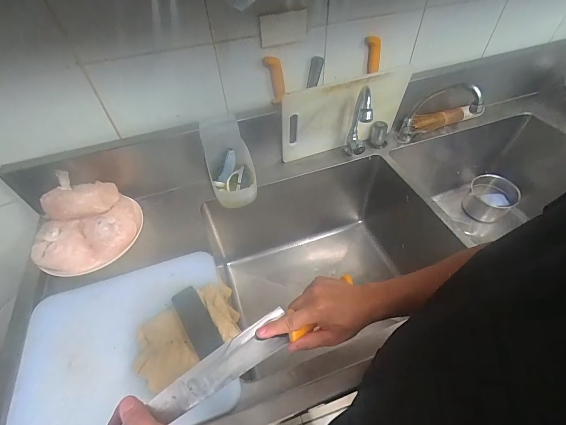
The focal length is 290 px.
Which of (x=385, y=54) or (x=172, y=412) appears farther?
(x=385, y=54)

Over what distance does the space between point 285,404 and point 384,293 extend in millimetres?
267

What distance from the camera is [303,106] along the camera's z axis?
0.792 meters

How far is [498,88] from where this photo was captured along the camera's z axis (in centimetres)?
101.7

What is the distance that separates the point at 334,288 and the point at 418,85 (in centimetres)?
76.2

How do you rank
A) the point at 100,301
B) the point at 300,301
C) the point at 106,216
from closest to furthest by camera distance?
the point at 300,301
the point at 100,301
the point at 106,216

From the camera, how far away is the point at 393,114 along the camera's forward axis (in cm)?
91.6

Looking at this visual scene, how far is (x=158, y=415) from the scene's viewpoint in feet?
1.006

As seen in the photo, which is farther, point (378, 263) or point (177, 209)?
point (378, 263)

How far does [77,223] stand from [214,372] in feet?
1.916

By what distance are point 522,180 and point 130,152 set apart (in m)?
1.364

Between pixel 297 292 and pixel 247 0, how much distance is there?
0.892 metres

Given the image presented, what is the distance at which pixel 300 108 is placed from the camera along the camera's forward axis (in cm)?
79.8

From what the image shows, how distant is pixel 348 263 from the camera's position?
1.157 meters

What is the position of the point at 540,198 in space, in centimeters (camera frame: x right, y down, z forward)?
(96.1, -5.3, 107.1)

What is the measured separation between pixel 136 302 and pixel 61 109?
47.9 cm

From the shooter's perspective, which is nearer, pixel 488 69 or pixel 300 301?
pixel 300 301

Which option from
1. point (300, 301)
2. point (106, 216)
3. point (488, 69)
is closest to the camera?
point (300, 301)

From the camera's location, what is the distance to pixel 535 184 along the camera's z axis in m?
1.073

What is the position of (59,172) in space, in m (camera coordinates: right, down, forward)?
(-0.544, -0.097, 0.698)

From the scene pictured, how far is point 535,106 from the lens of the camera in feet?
3.584

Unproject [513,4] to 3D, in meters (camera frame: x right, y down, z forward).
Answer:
(0.681, -0.615, 0.847)

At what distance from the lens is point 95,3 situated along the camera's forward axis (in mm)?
587
